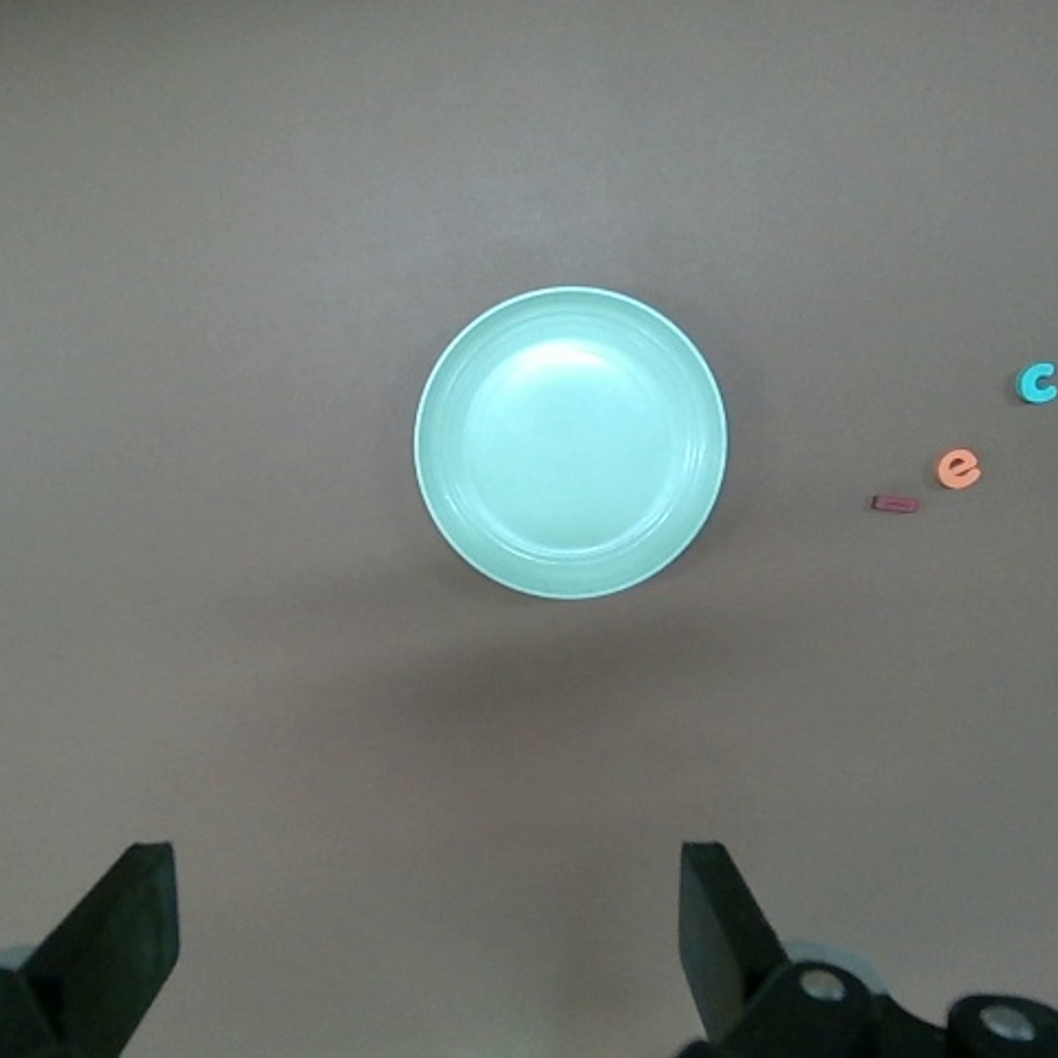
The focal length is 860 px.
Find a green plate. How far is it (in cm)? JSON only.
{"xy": [569, 424], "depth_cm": 55.6}
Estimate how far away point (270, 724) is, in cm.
61.2
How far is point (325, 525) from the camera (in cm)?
58.2
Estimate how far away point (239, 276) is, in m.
0.553
